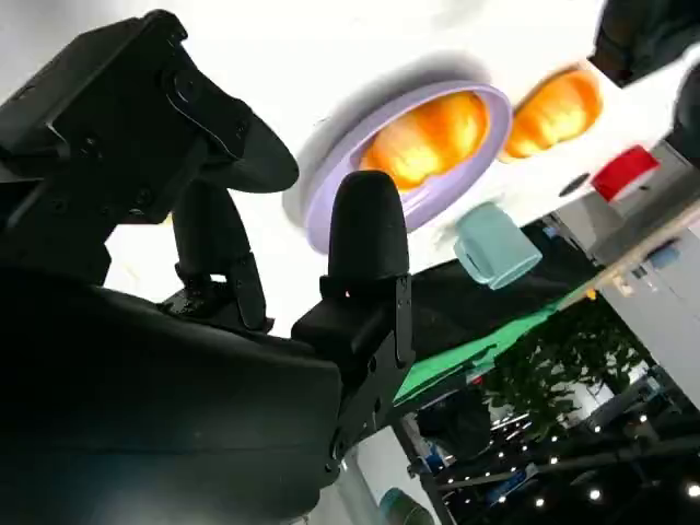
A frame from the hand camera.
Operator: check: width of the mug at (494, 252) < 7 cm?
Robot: No.
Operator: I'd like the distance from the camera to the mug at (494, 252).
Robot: It's about 534 mm away.
